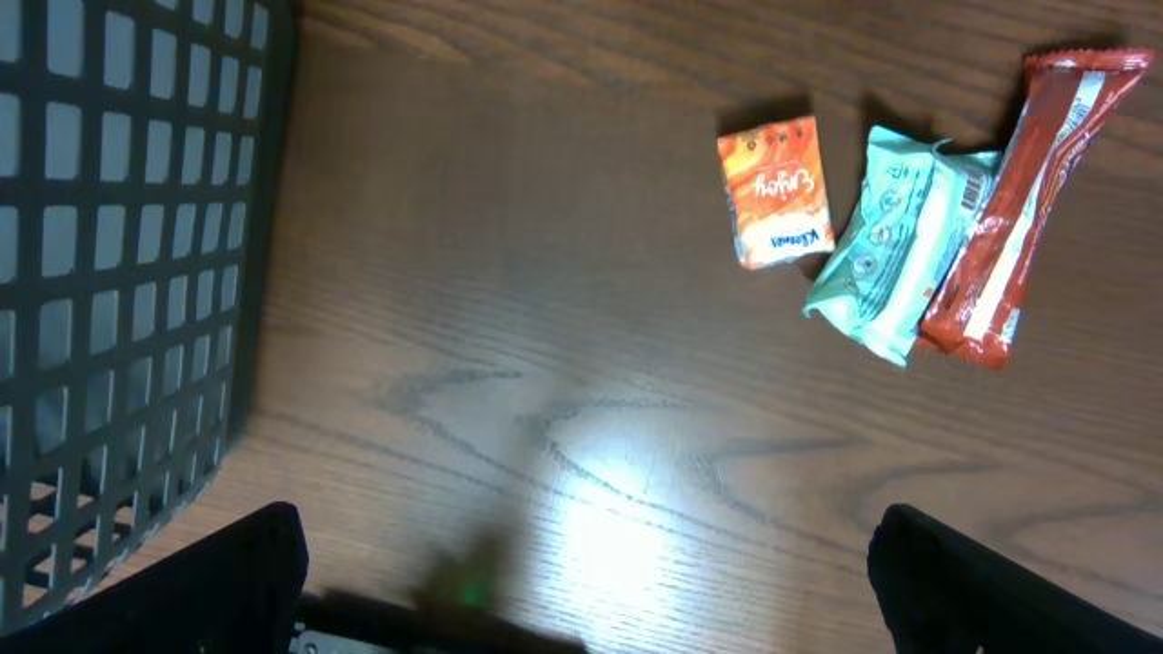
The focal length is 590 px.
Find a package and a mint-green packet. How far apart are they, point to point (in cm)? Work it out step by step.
Package: pixel (773, 169), depth ≈ 31.4 cm
Mint-green packet: pixel (927, 188), depth ≈ 30.2 cm
Gap in the image plane ≈ 7.7 cm
Depth gap = 31.4 − 30.2 = 1.2 cm
Straight-line distance = √(gap in the image plane² + depth gap²) = √(7.7² + 1.2²) = 7.8 cm
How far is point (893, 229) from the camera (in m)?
0.315
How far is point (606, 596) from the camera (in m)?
0.410
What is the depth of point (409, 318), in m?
0.386
